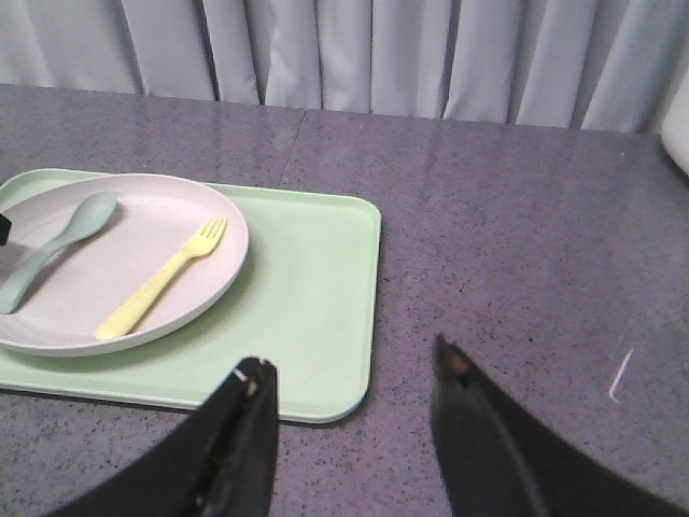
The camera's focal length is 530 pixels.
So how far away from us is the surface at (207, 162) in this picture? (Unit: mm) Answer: About 612 millimetres
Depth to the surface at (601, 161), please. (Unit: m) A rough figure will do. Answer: About 0.65 metres
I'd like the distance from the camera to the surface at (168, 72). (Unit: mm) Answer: About 733 millimetres
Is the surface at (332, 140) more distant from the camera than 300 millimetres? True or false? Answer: True
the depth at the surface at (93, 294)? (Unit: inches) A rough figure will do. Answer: About 17 inches
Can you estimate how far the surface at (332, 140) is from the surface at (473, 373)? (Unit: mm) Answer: About 592 millimetres
